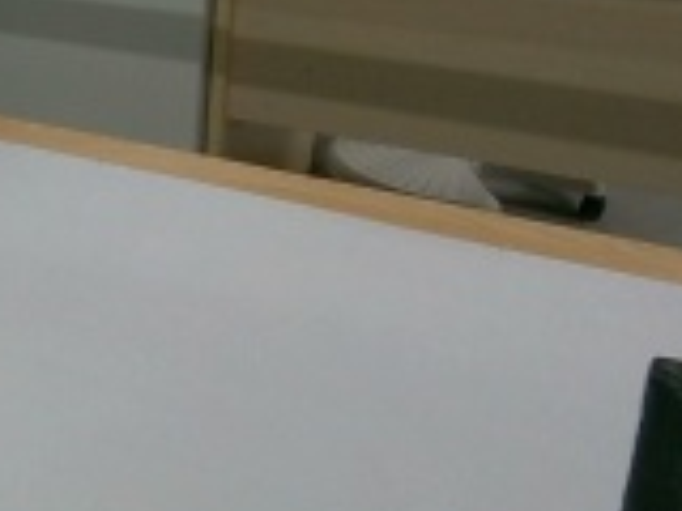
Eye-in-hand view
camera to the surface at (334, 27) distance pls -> 5.0ft
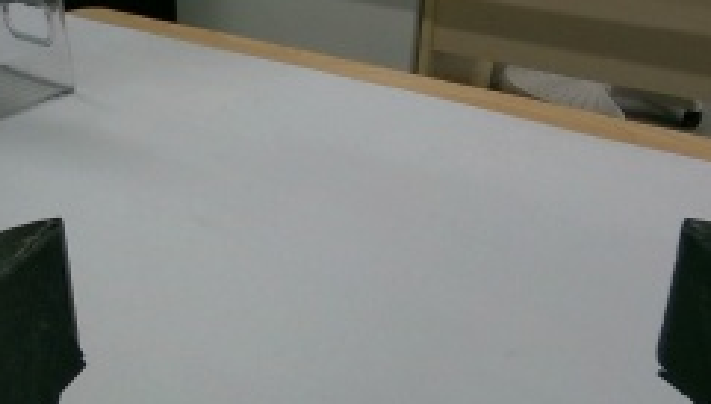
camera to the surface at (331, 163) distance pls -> 1.2ft
